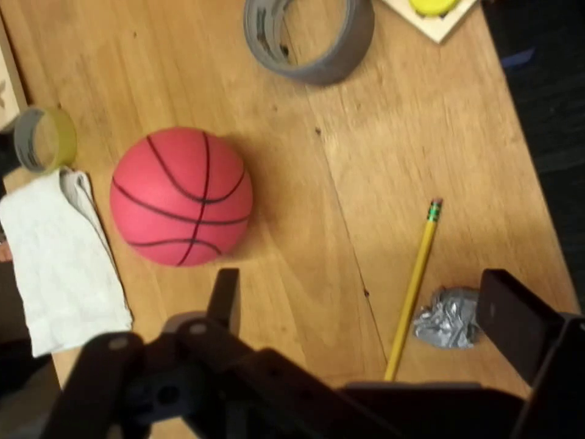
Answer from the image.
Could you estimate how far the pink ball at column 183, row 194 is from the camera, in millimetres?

325 mm, roughly.

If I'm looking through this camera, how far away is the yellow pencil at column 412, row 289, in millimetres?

It's about 354 mm away.

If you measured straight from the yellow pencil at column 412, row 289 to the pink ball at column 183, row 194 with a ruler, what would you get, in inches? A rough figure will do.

Around 8 in, point to point.

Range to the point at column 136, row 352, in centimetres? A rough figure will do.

Roughly 10 cm.

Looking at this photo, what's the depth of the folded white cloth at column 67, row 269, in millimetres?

Roughly 542 mm.

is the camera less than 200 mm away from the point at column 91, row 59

no

